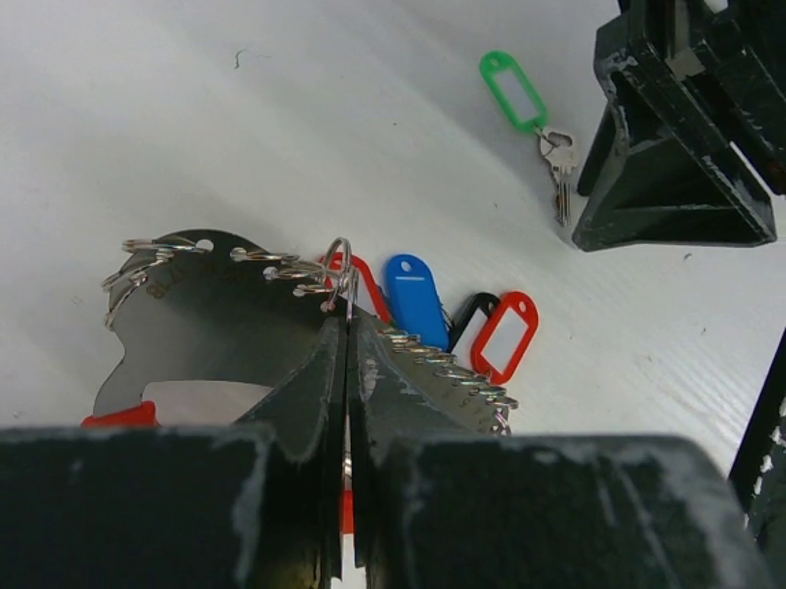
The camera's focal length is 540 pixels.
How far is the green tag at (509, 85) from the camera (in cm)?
27.9
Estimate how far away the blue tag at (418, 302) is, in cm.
23.1
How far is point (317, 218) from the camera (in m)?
0.230
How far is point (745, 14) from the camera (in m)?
0.141
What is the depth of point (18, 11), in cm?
21.6
